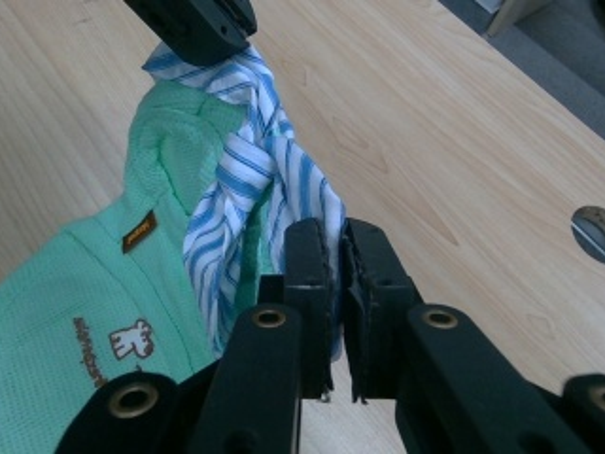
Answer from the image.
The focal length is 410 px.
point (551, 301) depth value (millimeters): 277
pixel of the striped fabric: (244, 190)
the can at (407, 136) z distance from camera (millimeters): Not in the image.
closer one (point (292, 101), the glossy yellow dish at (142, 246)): Glossy yellow dish not visible.
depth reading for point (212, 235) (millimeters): 106
